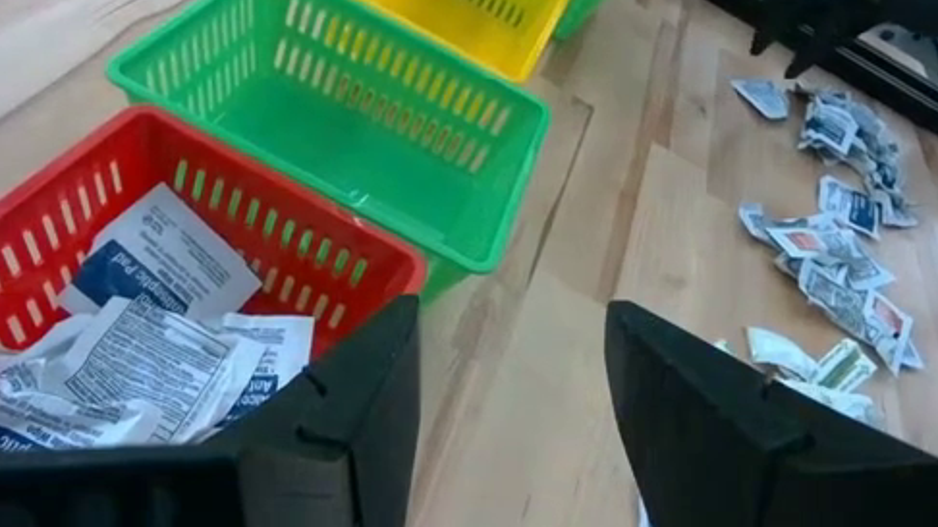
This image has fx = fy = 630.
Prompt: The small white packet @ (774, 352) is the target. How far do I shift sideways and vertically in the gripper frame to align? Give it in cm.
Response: 15.1 to the right, 12.3 down

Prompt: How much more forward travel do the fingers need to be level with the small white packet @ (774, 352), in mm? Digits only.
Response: 186

